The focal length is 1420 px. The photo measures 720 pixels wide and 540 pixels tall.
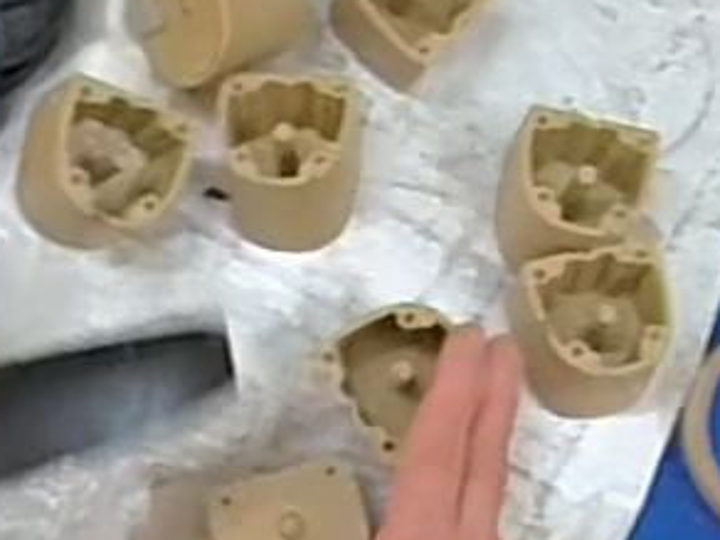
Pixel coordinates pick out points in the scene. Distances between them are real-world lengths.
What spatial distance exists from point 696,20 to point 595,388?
14.9cm

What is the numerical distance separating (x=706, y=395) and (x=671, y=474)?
0.030 metres

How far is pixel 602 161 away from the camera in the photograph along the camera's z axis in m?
0.509

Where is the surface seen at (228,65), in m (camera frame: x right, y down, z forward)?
(-0.046, -0.071, 0.490)

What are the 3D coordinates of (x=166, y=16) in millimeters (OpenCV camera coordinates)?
(-68, -90, 499)

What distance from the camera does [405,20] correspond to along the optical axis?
0.527 meters

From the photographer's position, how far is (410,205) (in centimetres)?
51.9

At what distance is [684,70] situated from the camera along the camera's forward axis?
538 mm

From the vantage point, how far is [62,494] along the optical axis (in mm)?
476

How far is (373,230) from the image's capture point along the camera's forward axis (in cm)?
51.6

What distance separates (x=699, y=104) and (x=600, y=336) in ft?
0.327

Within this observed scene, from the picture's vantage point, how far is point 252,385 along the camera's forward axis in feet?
1.634

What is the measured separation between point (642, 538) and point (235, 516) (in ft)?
0.471

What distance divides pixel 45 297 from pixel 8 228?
2.8 cm

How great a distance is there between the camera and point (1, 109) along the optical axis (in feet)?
1.660

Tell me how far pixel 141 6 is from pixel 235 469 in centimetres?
16.8

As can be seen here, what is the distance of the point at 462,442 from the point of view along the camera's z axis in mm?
442

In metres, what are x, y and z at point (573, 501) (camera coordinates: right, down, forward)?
(0.075, 0.081, 0.500)
